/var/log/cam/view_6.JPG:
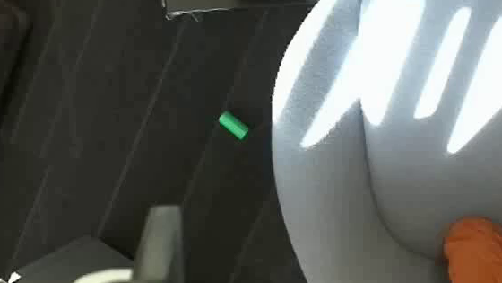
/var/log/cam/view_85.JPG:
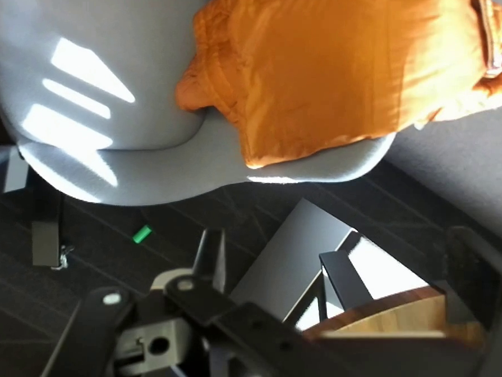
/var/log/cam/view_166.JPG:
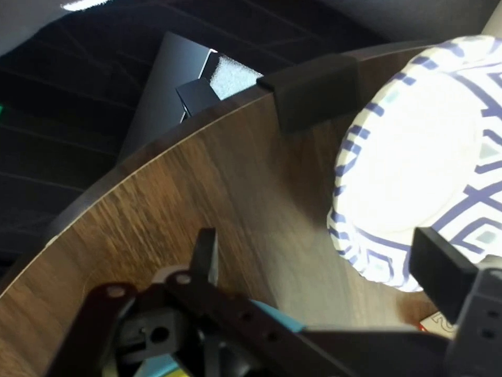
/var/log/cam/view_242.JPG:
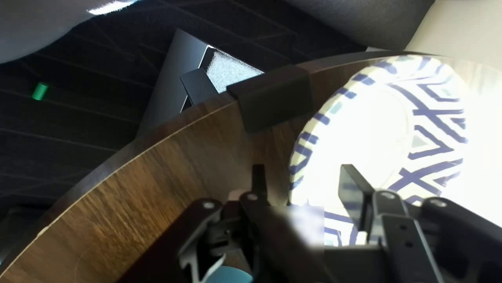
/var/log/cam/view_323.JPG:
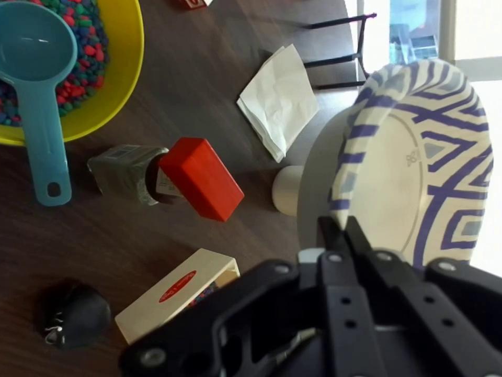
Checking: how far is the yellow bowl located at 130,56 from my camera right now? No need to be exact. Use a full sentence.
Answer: The yellow bowl located at 130,56 sits 0.3 m from the camera.
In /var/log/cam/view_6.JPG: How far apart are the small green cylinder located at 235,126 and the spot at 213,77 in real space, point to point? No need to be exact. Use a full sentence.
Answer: The distance from the small green cylinder located at 235,126 to the spot at 213,77 is 0.1 m.
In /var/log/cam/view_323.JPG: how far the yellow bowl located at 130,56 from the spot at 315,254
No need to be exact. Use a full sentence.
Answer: The yellow bowl located at 130,56 and the spot at 315,254 are 0.3 m apart.
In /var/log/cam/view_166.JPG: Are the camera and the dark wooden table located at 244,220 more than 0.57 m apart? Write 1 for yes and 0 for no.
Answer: 0
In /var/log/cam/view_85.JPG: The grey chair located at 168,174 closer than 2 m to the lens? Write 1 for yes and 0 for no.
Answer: 1
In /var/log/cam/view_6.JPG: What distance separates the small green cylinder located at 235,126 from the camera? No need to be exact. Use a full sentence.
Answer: The small green cylinder located at 235,126 appears at a camera distance of 1.3 m.
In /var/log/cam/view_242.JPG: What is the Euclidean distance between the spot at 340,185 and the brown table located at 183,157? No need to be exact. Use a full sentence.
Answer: The spot at 340,185 and the brown table located at 183,157 sit about 0.1 m from each other.
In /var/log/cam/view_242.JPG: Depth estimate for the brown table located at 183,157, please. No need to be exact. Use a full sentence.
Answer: Relative to the camera, the brown table located at 183,157 sits at a depth of 0.2 m.
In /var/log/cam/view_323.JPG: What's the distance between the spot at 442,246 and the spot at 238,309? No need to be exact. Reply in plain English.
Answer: Straight-line distance, the spot at 442,246 to the spot at 238,309: 0.2 m.
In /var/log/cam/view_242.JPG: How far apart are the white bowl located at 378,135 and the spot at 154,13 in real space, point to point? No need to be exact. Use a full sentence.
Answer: Taking depth into account, the white bowl located at 378,135 and the spot at 154,13 are 1.0 m apart.
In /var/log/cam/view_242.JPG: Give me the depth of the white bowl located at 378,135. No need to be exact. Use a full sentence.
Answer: The white bowl located at 378,135 sits 0.2 m from the camera.
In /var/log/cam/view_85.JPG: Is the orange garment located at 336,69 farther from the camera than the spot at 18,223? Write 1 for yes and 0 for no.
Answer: 0
